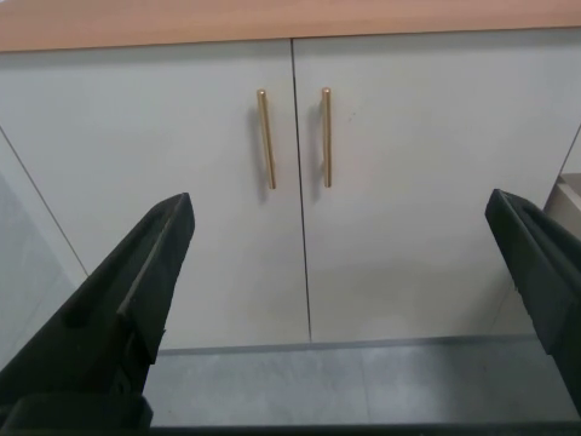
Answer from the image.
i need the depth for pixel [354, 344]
38.3 inches
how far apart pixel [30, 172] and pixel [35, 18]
8.3 inches
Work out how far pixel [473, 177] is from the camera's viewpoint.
23.4 inches
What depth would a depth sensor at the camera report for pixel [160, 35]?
18.4 inches
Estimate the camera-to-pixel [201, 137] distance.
21.9 inches
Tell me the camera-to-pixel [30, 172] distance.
23.3 inches
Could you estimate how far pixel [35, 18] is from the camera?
20.8 inches
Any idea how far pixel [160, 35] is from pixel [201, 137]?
5.4 inches
